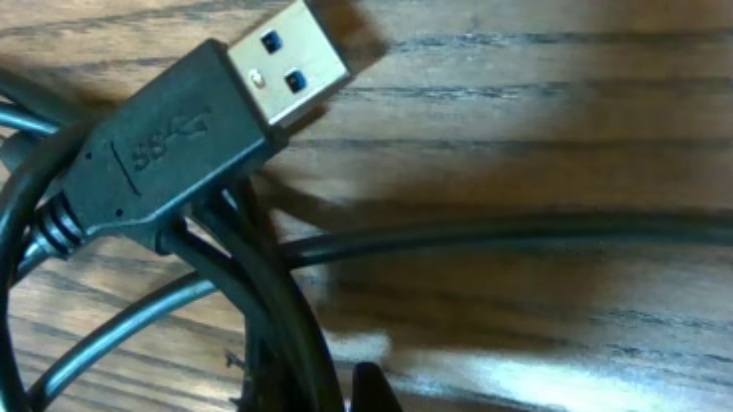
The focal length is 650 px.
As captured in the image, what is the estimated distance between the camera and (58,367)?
12.1 centimetres

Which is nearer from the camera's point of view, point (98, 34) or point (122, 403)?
point (98, 34)

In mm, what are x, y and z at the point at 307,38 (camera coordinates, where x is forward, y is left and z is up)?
(81, 8, 21)

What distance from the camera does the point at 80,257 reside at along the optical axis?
12.1 cm

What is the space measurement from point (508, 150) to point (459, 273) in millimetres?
21

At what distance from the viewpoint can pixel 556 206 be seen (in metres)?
0.090

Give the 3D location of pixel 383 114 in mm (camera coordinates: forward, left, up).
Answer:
(92, -2, 13)

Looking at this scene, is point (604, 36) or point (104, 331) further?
point (104, 331)

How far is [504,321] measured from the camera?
9.9 cm

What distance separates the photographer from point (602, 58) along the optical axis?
81 millimetres

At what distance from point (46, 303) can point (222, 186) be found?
67mm

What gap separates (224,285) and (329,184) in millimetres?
22

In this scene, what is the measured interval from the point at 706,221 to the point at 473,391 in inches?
1.70

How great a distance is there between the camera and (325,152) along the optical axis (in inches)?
3.83

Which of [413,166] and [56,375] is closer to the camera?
[413,166]

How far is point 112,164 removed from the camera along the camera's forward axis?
0.084 m

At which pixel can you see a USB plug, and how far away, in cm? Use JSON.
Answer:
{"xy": [277, 70], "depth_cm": 8.1}

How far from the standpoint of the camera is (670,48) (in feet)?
0.257
